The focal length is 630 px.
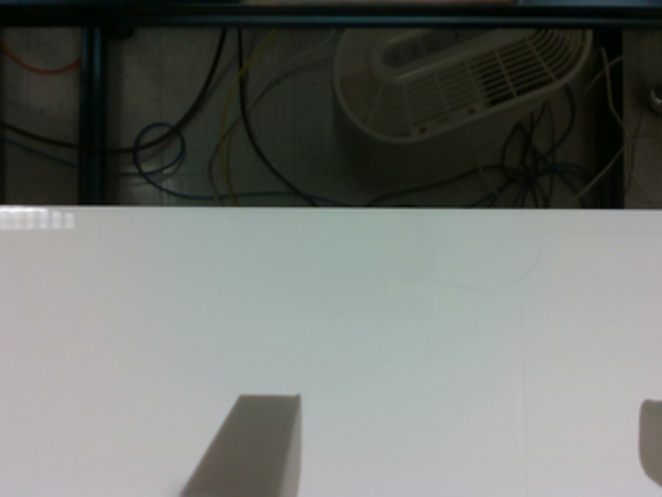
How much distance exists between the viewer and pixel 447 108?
102.4 cm

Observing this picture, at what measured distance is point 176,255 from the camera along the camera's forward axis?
457 millimetres

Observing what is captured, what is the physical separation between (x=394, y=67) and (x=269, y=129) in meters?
0.507

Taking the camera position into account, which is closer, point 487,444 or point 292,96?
point 487,444

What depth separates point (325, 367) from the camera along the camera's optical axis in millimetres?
448

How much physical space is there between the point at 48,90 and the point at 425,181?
90.0cm

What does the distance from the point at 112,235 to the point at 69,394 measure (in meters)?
0.115

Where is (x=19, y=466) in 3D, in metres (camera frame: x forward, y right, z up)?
(0.446, -0.218, -0.153)

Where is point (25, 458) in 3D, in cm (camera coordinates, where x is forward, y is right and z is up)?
(44.6, -21.4, -14.7)

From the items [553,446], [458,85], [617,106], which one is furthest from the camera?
[617,106]

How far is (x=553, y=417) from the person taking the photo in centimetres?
44.9

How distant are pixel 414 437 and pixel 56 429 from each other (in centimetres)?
25.0

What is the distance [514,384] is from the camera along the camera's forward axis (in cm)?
45.1

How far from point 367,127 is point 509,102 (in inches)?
9.16

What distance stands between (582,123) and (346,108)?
2.322ft

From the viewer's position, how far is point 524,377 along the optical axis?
0.453m

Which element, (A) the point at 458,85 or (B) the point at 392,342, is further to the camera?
(A) the point at 458,85

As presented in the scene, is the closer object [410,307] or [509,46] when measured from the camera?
[410,307]

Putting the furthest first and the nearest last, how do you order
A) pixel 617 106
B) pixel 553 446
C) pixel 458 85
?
pixel 617 106 > pixel 458 85 > pixel 553 446

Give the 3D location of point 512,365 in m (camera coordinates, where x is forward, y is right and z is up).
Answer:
(0.453, 0.128, -0.084)

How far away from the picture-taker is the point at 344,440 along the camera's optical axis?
444mm

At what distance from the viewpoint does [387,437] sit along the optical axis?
445 millimetres

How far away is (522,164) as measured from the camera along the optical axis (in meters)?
1.457
